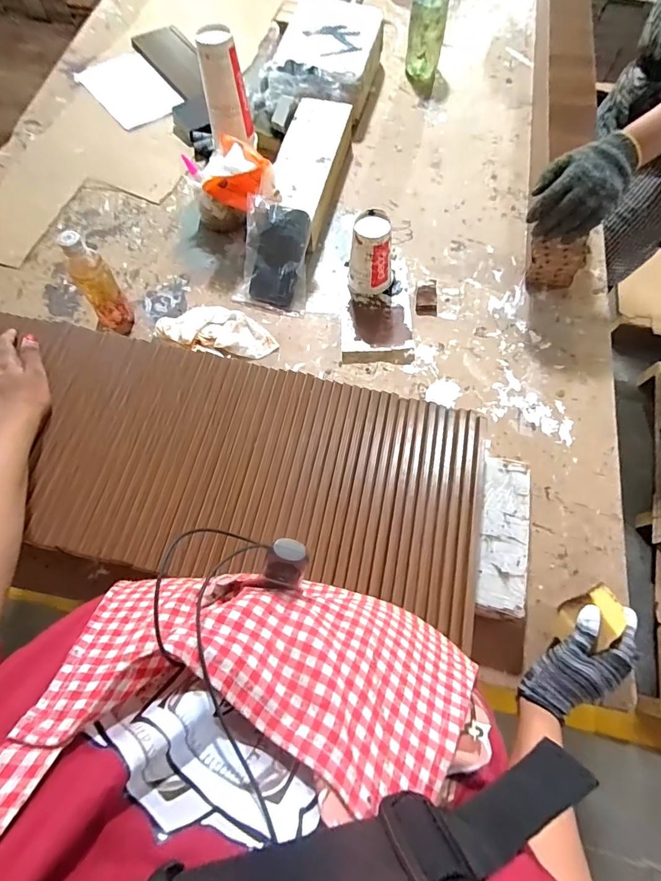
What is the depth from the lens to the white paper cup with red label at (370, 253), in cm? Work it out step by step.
Edge pixels: (370, 209), (370, 297)
Physical size parallel to the image plane ≈ 15.4 cm
Size in pixels = 297 − 209 = 88 px
Focal length ≈ 430 px
Depth = focal length × physical size ÷ size in pixels = 430 × 15.4 ÷ 88 = 75.2 cm
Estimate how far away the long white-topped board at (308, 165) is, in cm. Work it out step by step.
Edge pixels: (303, 98), (313, 250)
Physical size parallel to the image plane ≈ 31.0 cm
Size in pixels = √((313 − 303)² + (250 − 98)²) = 152 px
Depth = focal length × physical size ÷ size in pixels = 430 × 31.0 ÷ 152 = 87.7 cm
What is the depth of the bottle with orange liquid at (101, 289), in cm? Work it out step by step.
Edge pixels: (62, 231), (128, 335)
Physical size parallel to the image plane ≈ 19.5 cm
Size in pixels = √((128 − 62)² + (335 − 231)²) = 123 px
Depth = focal length × physical size ÷ size in pixels = 430 × 19.5 ÷ 123 = 68.2 cm
